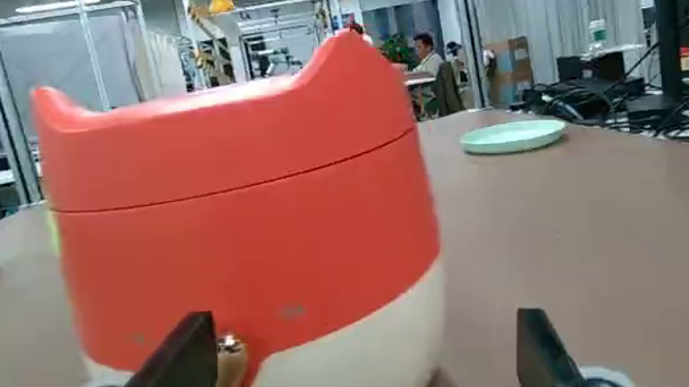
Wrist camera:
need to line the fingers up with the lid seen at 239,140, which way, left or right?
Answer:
Left.
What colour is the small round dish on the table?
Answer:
Pale mint green
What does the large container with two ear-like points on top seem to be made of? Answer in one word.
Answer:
Plastic
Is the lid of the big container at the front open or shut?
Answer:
Shut
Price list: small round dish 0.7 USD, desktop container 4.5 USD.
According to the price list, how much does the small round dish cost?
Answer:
0.7 USD
